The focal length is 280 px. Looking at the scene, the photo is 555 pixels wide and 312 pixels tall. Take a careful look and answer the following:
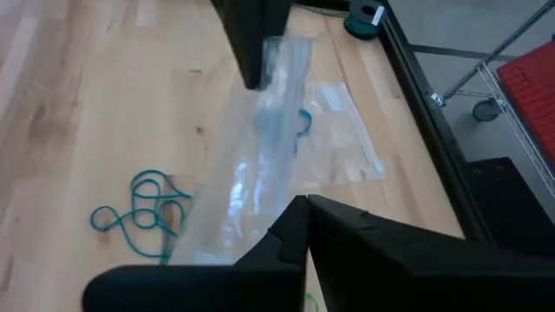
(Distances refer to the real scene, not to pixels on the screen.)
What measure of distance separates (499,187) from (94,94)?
2.500 ft

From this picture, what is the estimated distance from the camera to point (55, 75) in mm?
326

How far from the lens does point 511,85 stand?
107.4cm

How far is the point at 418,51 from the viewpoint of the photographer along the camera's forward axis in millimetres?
1759

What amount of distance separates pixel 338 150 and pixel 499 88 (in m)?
1.145

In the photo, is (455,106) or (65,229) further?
(455,106)

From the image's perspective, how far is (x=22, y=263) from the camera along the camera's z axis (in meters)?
0.237

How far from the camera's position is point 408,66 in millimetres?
462

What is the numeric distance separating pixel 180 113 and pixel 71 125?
11.5 centimetres

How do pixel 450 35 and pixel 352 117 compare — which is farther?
pixel 450 35

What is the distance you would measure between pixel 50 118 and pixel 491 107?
1.821m

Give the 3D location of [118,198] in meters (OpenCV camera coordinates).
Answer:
(-0.161, 0.041, 0.279)

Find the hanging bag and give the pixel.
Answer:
[259, 148]

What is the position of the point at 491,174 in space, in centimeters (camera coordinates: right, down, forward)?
(47.1, 3.8, 61.6)

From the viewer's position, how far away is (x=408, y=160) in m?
0.388

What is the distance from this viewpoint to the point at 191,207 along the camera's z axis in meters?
0.290

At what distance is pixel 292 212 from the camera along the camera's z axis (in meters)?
0.085

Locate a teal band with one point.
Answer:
[302,121]

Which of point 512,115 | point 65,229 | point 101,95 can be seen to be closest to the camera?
point 65,229
